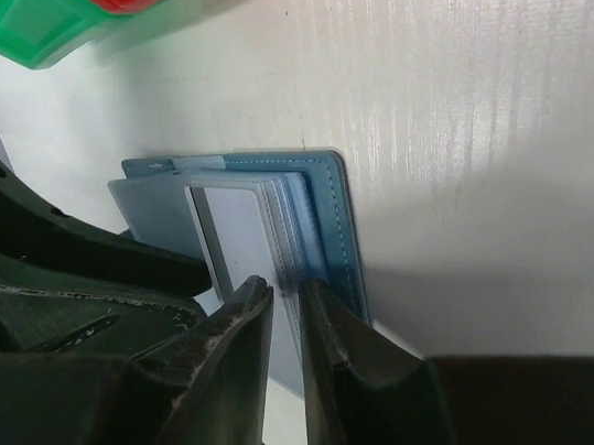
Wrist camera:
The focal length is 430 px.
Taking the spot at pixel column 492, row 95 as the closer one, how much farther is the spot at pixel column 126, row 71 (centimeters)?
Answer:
12.1 cm
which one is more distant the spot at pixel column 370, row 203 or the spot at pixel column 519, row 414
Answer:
the spot at pixel column 370, row 203
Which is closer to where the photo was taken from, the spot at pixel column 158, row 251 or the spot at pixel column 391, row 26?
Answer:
the spot at pixel column 391, row 26
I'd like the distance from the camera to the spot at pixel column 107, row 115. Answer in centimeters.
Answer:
25.1 cm
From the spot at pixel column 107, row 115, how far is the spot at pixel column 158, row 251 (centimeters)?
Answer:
9.9 cm
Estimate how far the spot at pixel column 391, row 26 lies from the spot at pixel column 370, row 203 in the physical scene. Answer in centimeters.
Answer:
4.7 cm
